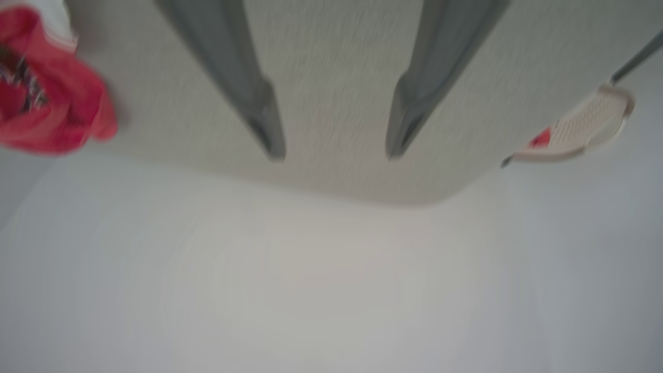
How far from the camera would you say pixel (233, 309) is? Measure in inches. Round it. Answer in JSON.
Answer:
{"estimate_in": 21}
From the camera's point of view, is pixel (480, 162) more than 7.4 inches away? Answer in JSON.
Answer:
{"estimate": true}
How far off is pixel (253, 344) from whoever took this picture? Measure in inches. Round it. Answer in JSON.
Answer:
{"estimate_in": 20}
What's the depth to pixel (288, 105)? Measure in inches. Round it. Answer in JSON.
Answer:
{"estimate_in": 12}
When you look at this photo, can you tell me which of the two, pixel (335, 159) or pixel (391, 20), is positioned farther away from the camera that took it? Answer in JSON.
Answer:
{"estimate": "pixel (335, 159)"}
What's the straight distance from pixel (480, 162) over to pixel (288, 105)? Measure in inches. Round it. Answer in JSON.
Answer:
{"estimate_in": 11}
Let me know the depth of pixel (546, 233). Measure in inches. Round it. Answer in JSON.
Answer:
{"estimate_in": 27}
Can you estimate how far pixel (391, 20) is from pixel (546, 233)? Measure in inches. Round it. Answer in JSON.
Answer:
{"estimate_in": 30}
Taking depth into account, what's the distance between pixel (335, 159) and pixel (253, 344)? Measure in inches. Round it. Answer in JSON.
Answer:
{"estimate_in": 17}
